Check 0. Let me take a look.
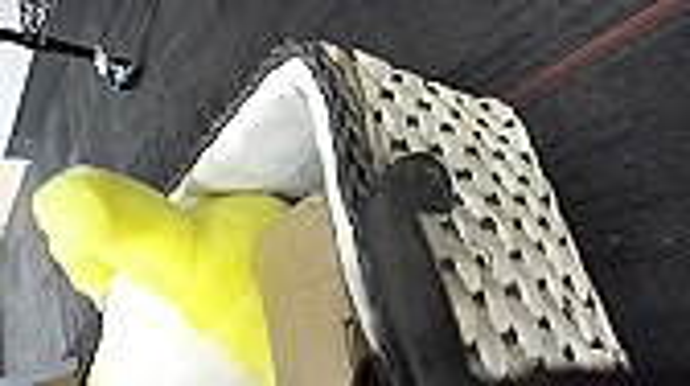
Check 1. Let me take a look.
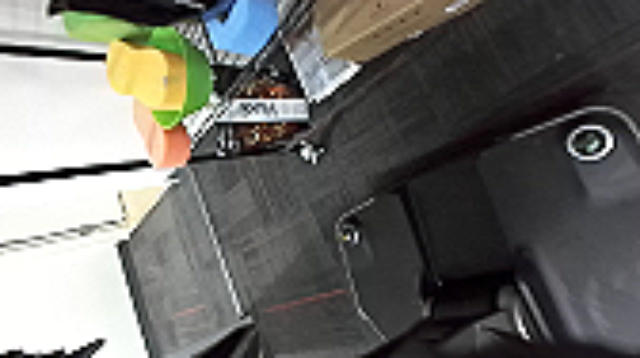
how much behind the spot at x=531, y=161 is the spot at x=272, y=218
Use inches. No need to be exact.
38 inches

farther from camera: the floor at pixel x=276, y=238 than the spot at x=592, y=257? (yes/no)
Yes

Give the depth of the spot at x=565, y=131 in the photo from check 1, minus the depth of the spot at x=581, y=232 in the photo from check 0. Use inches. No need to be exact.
-6 inches

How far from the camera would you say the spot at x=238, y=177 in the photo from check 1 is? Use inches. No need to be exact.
66 inches

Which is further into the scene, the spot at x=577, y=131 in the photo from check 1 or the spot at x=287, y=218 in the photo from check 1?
The spot at x=287, y=218 in the photo from check 1

